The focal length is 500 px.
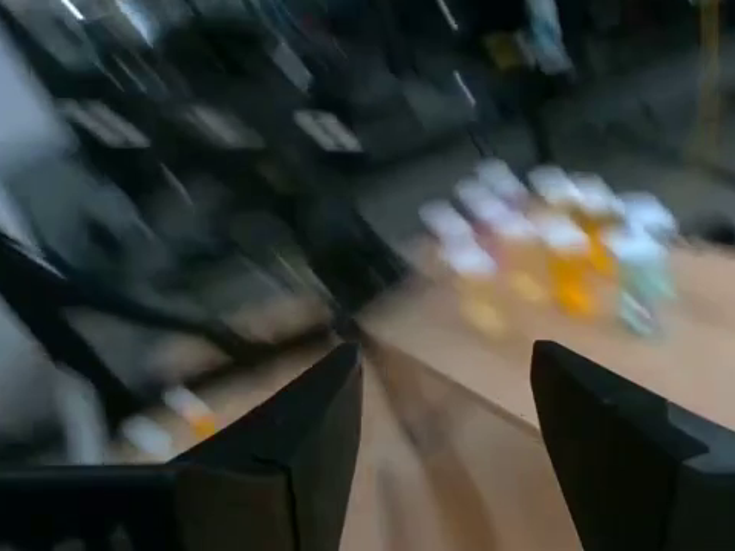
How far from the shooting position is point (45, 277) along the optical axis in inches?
22.84

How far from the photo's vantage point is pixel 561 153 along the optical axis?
2.915 m

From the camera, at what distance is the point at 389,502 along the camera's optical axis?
429 mm

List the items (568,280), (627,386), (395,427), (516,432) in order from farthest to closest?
(395,427)
(516,432)
(568,280)
(627,386)

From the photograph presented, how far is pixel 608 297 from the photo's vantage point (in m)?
0.326

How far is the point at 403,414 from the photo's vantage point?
509 mm

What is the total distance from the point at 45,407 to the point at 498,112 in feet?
10.236

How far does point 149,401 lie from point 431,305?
0.468 m

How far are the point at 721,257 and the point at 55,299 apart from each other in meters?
0.658

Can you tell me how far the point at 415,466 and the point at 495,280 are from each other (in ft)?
0.631

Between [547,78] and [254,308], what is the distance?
10.467 ft

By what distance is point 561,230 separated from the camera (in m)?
0.310

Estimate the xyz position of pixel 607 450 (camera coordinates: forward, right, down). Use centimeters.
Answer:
(7.1, 3.6, 2.6)

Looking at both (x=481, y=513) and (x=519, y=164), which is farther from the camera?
(x=519, y=164)

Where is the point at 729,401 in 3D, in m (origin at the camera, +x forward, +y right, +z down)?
(0.232, 0.181, 0.063)

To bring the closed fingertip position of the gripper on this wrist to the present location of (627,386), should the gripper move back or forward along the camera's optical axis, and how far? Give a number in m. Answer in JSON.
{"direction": "back", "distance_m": 0.030}

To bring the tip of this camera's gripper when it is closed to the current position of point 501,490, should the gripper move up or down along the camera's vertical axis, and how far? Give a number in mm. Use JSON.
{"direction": "down", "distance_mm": 158}

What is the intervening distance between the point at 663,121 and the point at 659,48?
2.615 feet

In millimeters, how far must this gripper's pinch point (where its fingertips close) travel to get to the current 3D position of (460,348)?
237

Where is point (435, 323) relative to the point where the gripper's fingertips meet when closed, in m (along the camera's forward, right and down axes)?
(0.264, 0.032, 0.018)

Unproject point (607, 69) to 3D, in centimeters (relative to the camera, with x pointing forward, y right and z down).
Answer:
(325.8, 164.4, -141.4)

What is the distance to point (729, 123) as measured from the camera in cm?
250.3

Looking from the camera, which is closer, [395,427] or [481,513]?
[481,513]

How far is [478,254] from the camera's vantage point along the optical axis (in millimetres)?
326

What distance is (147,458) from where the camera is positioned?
597 millimetres

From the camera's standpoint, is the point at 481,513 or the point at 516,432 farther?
the point at 516,432

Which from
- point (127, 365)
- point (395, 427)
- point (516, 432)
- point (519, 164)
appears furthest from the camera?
point (519, 164)
